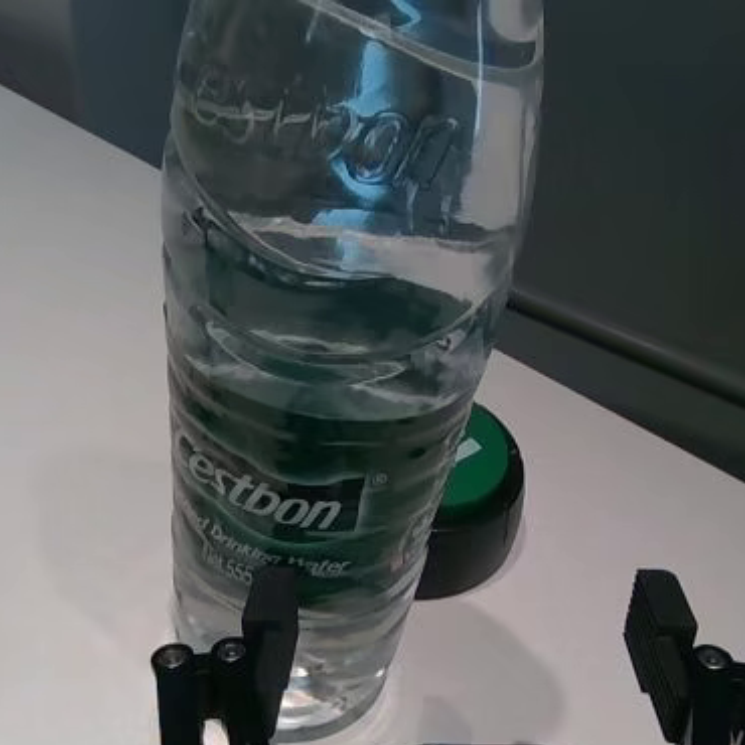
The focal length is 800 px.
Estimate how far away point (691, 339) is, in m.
0.583
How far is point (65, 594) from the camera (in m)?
0.253
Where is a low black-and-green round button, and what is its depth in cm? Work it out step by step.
Location: (480, 512)
Opposite edges: (454, 593), (506, 430)
Size in pixels = √((506 − 454)² + (593 − 430)²) = 171 px
Physical size ≈ 6.3 cm
Depth = focal length × physical size / size in pixels = 800 × 6.3 / 171 = 29.5 cm
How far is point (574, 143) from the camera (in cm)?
55.0
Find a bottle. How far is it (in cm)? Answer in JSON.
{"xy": [351, 150], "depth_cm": 11.4}
